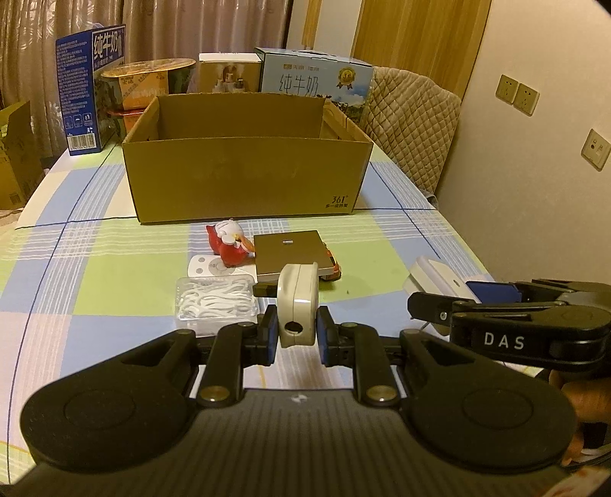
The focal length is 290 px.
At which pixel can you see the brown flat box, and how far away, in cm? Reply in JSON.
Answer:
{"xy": [293, 252], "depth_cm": 33.7}

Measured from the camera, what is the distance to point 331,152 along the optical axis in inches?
14.24

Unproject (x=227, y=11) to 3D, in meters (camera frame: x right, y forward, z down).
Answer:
(-0.353, 1.036, -1.144)

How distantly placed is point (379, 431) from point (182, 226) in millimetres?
383

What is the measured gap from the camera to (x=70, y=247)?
30.9cm

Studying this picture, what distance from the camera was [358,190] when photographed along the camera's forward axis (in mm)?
424

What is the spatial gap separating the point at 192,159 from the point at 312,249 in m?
0.18

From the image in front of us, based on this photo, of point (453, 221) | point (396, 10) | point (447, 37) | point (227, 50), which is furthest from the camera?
point (227, 50)

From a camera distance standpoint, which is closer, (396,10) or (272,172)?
(272,172)

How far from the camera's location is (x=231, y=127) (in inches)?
19.81

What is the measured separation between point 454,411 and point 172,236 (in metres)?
0.38

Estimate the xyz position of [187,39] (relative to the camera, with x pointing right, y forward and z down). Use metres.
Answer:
(-0.574, 1.113, -1.046)

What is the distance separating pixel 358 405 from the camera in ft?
0.18

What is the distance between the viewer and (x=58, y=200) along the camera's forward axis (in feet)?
1.21

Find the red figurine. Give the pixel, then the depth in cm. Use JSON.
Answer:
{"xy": [229, 244], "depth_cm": 30.3}

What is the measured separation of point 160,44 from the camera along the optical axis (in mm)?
1061

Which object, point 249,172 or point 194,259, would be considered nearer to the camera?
point 194,259

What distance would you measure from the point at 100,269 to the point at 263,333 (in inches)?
11.97

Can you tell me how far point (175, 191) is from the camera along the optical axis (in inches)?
13.55
